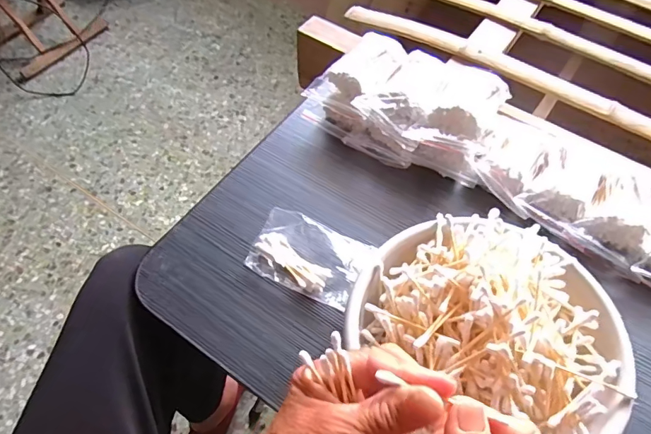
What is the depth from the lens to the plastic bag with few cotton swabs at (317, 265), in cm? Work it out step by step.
Edge pixels: (258, 234), (356, 280)
Physical size across the line of sight ≈ 10.0 cm
Size in the image = √((356 - 258)² + (280 - 234)²) = 108 px
Focal length ≈ 440 px
Distance = focal length × physical size / size in the image = 440 × 10.0 / 108 = 40.7 cm
